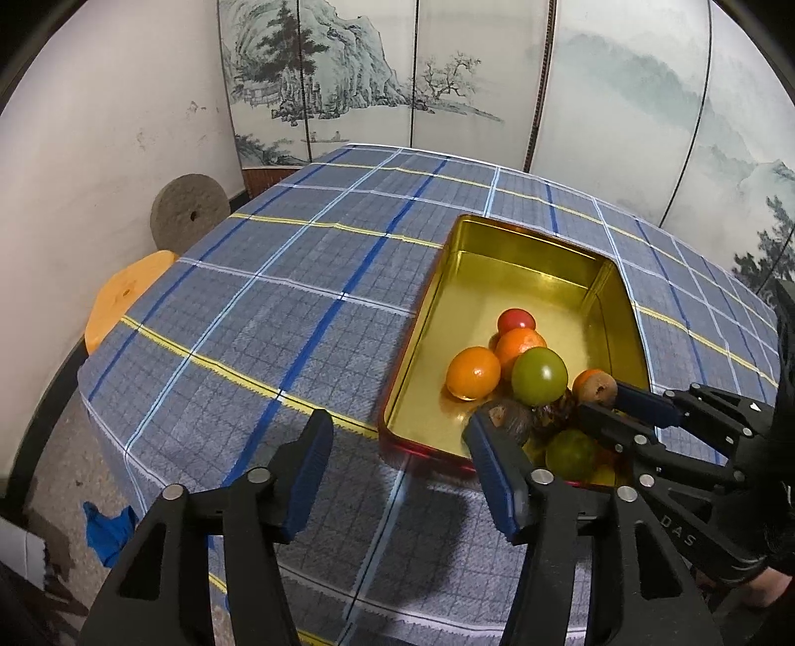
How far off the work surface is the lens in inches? Approx. 7.6 in.
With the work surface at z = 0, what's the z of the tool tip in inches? Approx. 2.7 in.
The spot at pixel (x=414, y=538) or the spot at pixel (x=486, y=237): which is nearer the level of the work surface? The spot at pixel (x=414, y=538).
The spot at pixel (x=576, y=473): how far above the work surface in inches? Approx. 1.0 in.
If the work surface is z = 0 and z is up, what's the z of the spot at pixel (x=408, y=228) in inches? Approx. 0.0 in.
